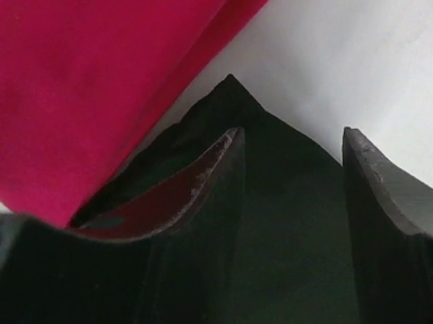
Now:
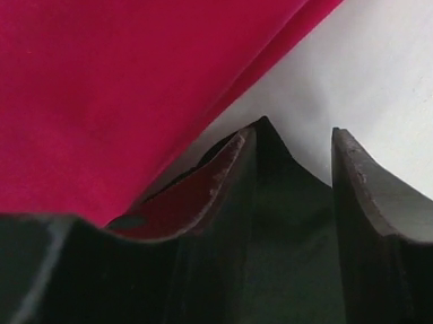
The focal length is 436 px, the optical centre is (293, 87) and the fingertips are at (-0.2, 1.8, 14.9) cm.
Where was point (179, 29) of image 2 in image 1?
out of view
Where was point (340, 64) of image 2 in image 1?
[315, 20]
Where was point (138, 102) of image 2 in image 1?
[118, 58]
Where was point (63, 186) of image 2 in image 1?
[57, 142]
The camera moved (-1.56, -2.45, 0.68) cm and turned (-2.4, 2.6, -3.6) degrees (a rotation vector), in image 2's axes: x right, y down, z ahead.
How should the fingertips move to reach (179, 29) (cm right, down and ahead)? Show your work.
Same point in image 1: out of view, so can't triangulate
Depth by eye ≈ 13.4 cm
Right of the camera = (x - centre x) * depth / focal length = (179 - 293) * 13.4 / 436 = -3.5 cm
Down from the camera = (y - centre y) * depth / focal length = (29 - 87) * 13.4 / 436 = -1.8 cm
From the fingertips = (right, down, depth) - fingertips = (-3.5, -1.8, 13.4) - (-0.2, 1.8, 14.9) = (-3.3, -3.6, -1.5) cm
If I closed now, would that point be between the fingertips? no
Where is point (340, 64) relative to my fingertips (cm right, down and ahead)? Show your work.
Same point in image 1: (315, 20)
Lens distortion: small
Without the rotation = (315, 20) rotated by (2.4, -2.6, 3.6) degrees = (300, 2)
Parallax in y = 2 - 64 = -62 px
Pixels from centre = 2 - 87 = -85 px
Depth = (focal length * move down - pixels from centre * move ahead) / parallax = (436 * (-2.45) - (-85) * 0.68) / (-62) = (-1068.2 - (-57.8)) / (-62) = -1010.4 / (-62) = 16.3 cm
Right of the camera = (x - centre x) * depth / focal length = (340 - 293) * 16.3 / 436 = 1.8 cm
Down from the camera = (y - centre y) * depth / focal length = (64 - 87) * 16.3 / 436 = -0.9 cm
From the fingertips = (right, down, depth) - fingertips = (1.8, -0.9, 16.3) - (-0.2, 1.8, 14.9) = (2.0, -2.7, 1.4) cm
If I closed now, would that point be between the fingertips? no
